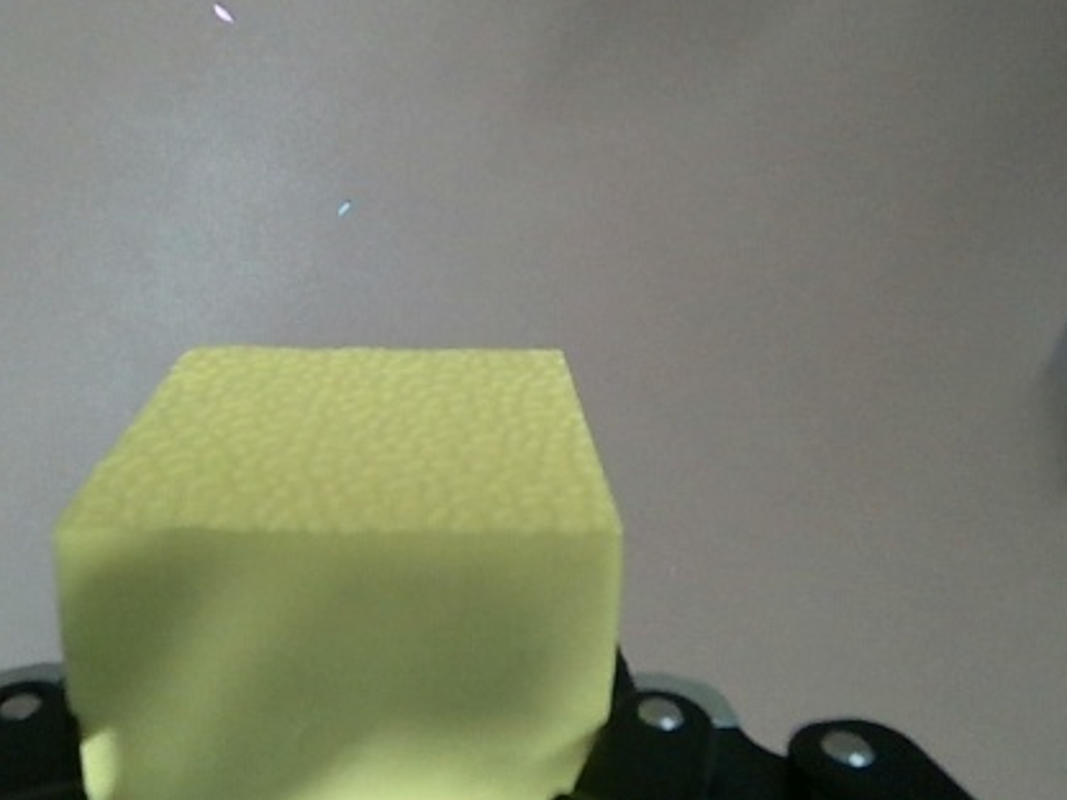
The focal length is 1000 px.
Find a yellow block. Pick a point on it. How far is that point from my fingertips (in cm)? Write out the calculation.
Where the fingertips would meet: pixel (366, 648), depth ≈ 16.4 cm
Yellow block: pixel (337, 562), depth ≈ 10.4 cm
Forward = object depth − fingertip depth = 10.4 − 16.4 = -6.0 cm
Right of the fingertips ≈ 0.1 cm
Down from the fingertips ≈ -3.2 cm
Total distance = √(forward² + right² + down²) = √((-6.0)² + 0.1² + (-3.2)²) = 6.8 cm
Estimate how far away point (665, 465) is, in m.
0.45
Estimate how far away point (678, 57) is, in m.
0.39
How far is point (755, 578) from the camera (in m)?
0.47
